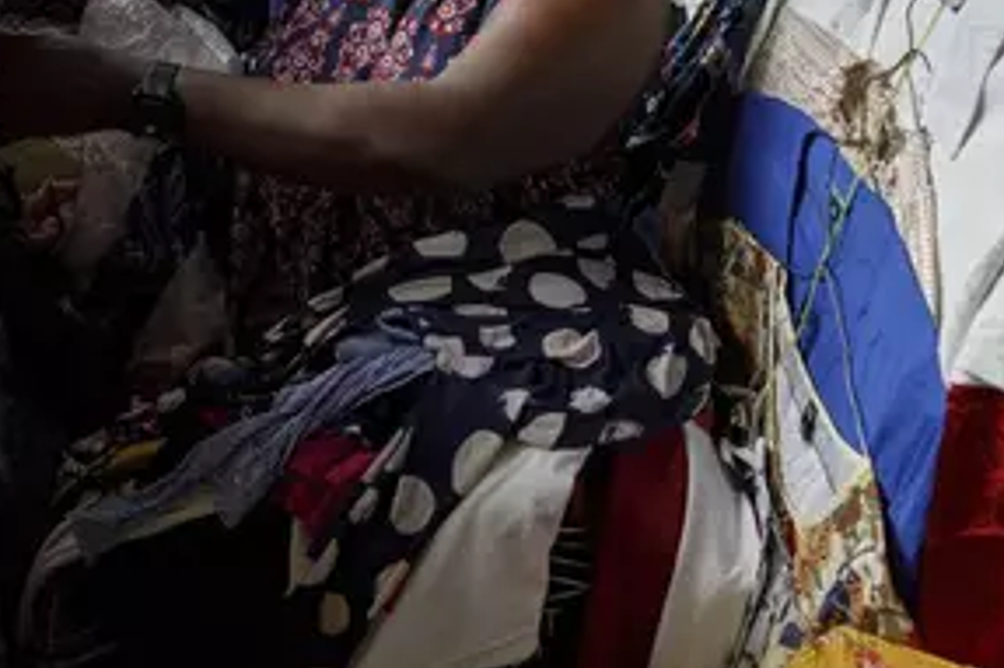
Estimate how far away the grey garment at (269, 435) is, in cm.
130.8
